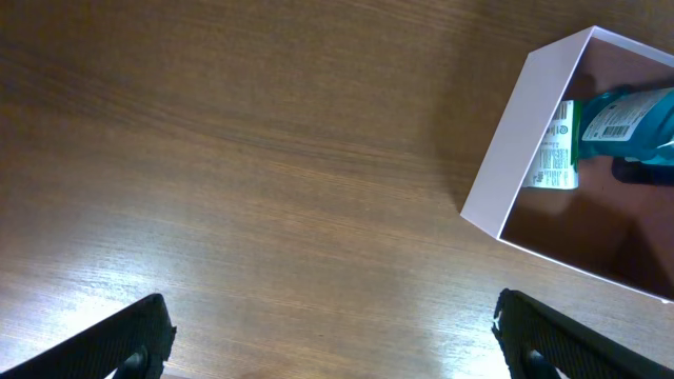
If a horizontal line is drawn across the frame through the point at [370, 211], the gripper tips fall below it.
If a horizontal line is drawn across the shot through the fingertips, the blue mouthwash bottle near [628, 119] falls above it.
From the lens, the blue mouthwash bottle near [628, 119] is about 29.4 centimetres away.
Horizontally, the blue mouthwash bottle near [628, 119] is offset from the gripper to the right.
